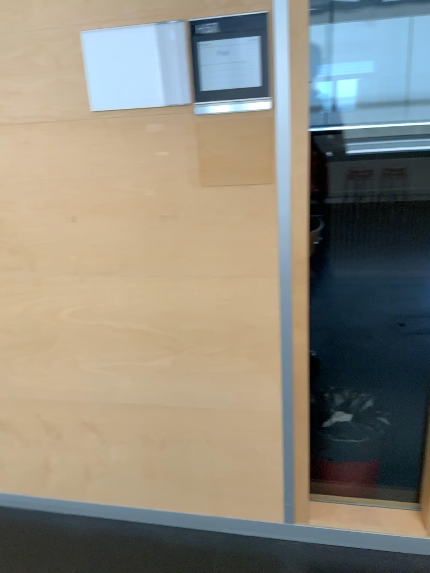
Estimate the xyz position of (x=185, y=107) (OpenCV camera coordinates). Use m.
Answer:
(-0.08, -0.49, 1.35)

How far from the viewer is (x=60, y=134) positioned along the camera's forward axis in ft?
4.73

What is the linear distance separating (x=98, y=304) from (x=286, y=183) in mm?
736

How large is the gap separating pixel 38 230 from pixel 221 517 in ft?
4.16

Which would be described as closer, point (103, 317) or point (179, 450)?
point (103, 317)

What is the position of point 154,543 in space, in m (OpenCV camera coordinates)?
(-0.23, 1.01, 1.84)

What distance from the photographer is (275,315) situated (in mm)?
1523

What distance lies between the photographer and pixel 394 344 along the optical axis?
3.28 meters

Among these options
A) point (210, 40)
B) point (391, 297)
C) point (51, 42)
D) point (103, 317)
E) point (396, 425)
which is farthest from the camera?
point (391, 297)

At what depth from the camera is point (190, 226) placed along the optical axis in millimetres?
1479

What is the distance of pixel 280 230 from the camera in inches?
56.5

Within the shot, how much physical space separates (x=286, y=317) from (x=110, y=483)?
1.00 m

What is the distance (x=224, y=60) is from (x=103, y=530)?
1758mm

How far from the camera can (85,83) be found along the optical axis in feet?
4.51

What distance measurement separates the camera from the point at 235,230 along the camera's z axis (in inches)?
57.4

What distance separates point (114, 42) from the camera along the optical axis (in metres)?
1.32

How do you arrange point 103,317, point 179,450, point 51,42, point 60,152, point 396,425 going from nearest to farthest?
point 51,42, point 60,152, point 103,317, point 179,450, point 396,425

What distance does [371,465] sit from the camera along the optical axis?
211 cm

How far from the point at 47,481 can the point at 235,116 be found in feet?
5.25

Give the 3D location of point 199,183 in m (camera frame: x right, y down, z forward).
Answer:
(-0.04, -0.29, 1.43)

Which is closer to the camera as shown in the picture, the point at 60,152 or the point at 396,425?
the point at 60,152

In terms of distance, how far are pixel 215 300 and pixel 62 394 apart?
708mm

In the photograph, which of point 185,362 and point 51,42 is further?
point 185,362
